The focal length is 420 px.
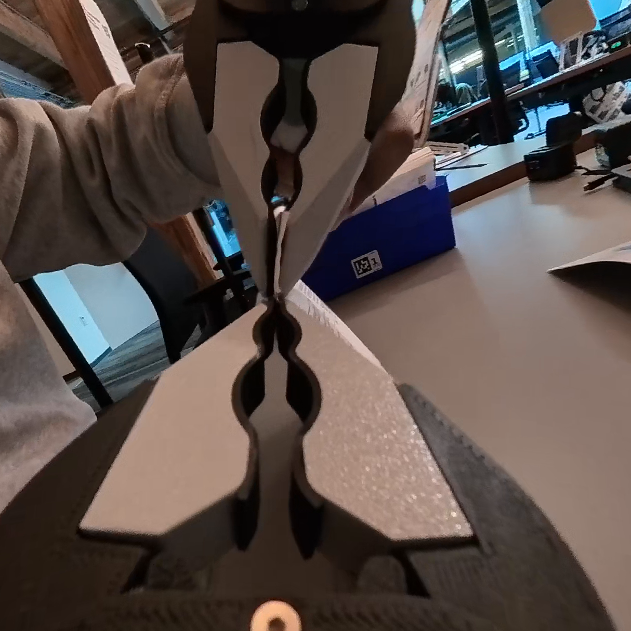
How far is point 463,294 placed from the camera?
47.7cm

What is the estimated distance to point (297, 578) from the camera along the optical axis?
0.213 metres

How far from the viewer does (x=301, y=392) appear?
0.340ft

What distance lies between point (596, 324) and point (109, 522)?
0.361 m

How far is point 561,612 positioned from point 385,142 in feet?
0.586

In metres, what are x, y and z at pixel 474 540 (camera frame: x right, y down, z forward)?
(0.024, 0.035, 0.064)

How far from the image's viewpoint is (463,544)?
64mm

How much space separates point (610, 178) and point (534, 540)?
27.84 inches

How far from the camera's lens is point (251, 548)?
243 millimetres

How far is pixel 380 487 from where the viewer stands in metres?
0.071

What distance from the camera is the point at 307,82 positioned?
0.164m

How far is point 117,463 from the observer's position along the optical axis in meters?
0.070

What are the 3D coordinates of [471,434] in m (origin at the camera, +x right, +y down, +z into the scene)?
(0.096, 0.077, 0.270)

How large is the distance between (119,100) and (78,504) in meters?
0.389

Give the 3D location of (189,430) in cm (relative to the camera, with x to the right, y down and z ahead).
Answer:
(-2.5, 2.3, 7.9)

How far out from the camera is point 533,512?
69mm
